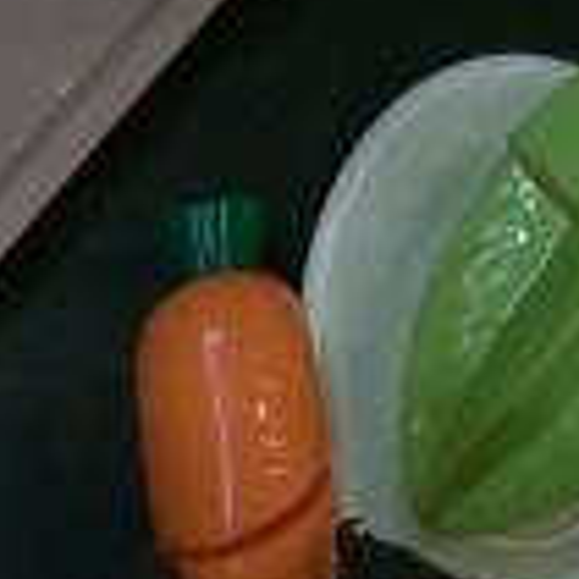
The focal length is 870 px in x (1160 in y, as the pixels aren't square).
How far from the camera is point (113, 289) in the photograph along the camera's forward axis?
180 mm

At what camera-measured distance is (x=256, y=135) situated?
190 millimetres

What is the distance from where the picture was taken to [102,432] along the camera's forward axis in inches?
6.87

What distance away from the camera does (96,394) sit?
0.576 feet

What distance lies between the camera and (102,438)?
0.572ft

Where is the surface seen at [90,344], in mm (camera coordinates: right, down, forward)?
(-41, 9, 177)

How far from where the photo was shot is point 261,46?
19.3 centimetres

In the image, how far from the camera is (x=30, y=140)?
0.592 ft

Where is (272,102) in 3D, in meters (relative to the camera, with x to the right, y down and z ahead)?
(-0.004, -0.030, 0.191)

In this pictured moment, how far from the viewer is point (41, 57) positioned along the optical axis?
0.605 feet

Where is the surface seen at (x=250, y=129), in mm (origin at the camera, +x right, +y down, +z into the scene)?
(-8, -25, 190)

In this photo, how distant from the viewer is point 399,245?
18.4 cm
